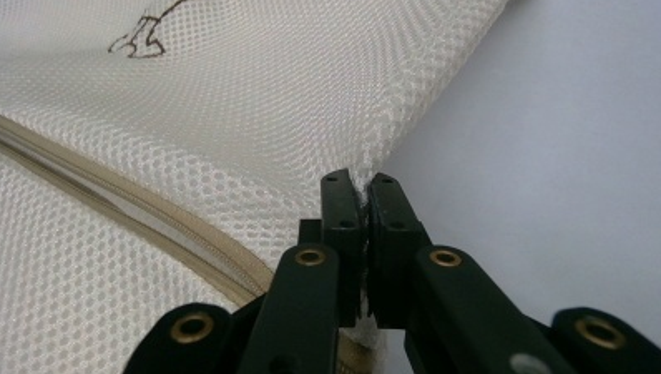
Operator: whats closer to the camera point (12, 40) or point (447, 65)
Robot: Point (447, 65).
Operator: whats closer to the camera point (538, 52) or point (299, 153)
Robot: Point (299, 153).
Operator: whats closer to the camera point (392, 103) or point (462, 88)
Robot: Point (392, 103).
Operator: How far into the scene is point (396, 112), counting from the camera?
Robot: 0.111m.
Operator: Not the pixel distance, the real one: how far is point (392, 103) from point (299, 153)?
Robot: 0.044m.
